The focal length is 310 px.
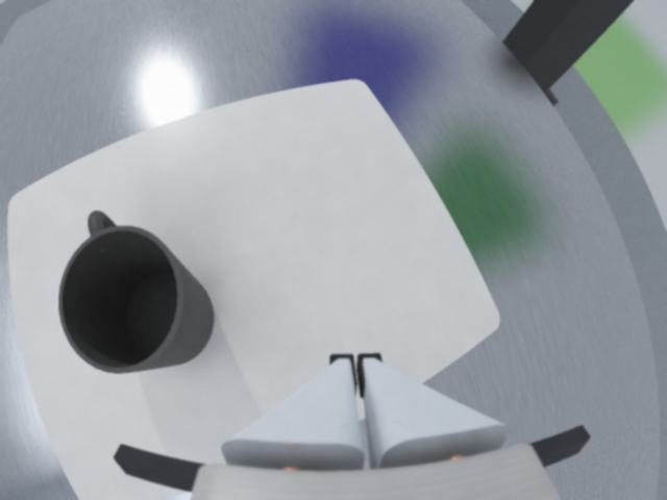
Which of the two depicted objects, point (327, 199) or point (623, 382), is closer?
point (327, 199)

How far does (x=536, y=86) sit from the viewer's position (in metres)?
0.465

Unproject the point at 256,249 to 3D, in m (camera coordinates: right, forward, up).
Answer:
(-0.062, 0.245, 0.000)

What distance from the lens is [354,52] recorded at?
1.166 feet

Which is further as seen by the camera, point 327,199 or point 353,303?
point 327,199

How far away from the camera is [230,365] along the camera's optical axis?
21.2 centimetres

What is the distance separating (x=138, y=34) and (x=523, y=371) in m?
0.646

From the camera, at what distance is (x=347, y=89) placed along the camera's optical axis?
12.85 inches

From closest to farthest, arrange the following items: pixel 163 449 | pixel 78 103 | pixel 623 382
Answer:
pixel 163 449 → pixel 78 103 → pixel 623 382

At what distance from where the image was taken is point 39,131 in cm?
22.5

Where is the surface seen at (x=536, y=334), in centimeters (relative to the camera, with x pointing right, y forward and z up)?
(22.5, 28.0, -9.4)

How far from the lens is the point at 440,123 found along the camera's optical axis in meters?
0.343

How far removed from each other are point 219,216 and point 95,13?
0.500 meters

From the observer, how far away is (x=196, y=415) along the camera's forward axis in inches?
7.62

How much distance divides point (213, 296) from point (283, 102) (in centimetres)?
21.2

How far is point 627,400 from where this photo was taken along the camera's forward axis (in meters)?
0.289

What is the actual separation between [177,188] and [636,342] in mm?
700

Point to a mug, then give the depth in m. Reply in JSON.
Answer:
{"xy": [131, 301], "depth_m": 0.204}
